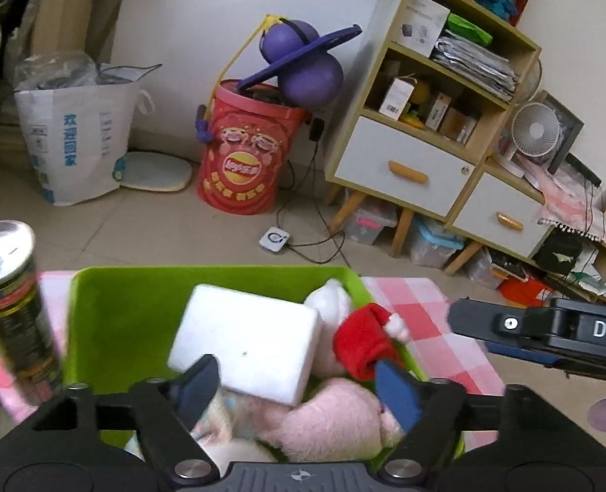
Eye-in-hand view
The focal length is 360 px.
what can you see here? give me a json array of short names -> ["green bin", "white block", "soft toys", "checked cloth", "can", "red bucket", "white bag", "cabinet", "fan", "gripper"]
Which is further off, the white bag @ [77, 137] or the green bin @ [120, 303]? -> The white bag
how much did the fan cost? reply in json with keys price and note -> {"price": null, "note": "can't tell the price from a photo"}
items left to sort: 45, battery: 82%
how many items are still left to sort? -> 45 items left
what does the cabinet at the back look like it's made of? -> it looks like it's made of wood or a wood-like board, with white drawer fronts.
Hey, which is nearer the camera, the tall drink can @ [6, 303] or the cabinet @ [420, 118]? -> The tall drink can
